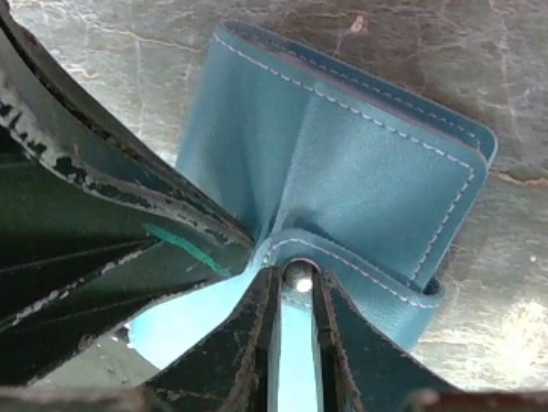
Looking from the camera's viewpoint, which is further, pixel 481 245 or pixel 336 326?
pixel 481 245

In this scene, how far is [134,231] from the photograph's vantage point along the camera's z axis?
0.123 meters

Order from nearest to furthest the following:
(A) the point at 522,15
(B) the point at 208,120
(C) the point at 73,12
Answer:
(A) the point at 522,15 → (B) the point at 208,120 → (C) the point at 73,12

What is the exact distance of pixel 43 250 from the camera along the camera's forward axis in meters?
0.112

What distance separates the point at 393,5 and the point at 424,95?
2.3 centimetres

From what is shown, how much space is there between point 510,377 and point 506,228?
0.043 metres

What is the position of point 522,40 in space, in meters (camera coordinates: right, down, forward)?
(0.057, -0.038, 0.134)

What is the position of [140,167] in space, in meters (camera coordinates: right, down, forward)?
(-0.026, -0.007, 0.116)

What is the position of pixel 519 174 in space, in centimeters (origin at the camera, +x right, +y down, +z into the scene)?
(6.0, -0.8, 14.2)

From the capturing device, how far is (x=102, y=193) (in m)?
0.099

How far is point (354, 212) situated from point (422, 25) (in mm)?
48

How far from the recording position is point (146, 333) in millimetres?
187

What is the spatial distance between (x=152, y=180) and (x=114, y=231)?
0.013 metres

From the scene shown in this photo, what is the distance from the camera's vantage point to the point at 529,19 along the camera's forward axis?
0.132 m

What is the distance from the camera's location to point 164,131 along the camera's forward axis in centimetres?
18.2

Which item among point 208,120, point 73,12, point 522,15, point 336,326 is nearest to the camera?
point 336,326

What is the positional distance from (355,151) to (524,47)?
0.045 m

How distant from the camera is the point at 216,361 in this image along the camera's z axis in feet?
0.293

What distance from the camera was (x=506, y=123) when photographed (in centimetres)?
14.0

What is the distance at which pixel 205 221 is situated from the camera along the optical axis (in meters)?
0.133

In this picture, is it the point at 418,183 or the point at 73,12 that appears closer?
the point at 418,183

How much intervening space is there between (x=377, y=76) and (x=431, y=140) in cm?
2.8
